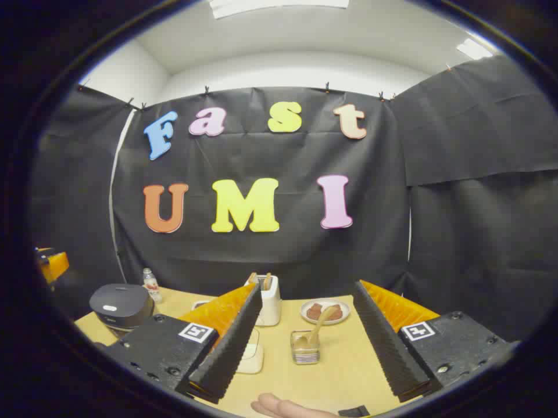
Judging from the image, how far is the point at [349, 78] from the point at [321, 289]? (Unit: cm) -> 165.2 cm.
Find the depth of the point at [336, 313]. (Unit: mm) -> 591 mm.
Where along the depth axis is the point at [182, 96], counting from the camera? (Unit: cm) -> 93.8 cm.
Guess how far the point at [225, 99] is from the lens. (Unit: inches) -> 37.3 in.
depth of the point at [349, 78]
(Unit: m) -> 1.003 m.
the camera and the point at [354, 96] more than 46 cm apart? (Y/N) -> Y.
